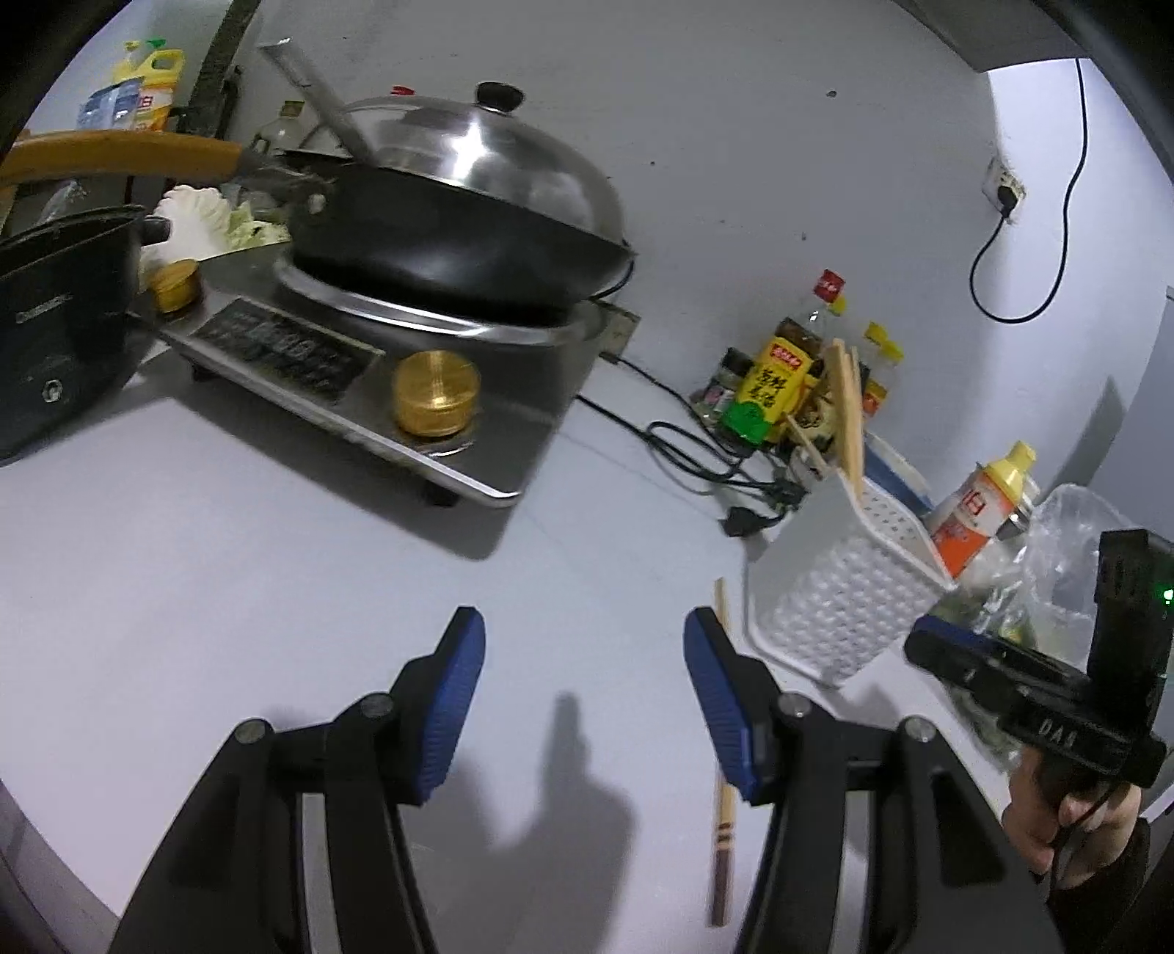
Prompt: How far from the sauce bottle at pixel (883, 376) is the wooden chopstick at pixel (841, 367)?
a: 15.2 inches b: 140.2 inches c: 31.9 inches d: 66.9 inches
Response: a

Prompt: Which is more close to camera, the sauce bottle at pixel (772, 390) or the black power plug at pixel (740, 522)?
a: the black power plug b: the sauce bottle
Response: a

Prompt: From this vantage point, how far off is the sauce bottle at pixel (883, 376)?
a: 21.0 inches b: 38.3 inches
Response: a

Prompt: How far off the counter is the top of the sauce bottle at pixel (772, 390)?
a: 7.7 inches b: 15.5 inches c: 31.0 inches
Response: a

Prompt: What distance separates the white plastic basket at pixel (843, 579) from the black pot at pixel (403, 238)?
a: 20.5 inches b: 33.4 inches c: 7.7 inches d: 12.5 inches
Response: d

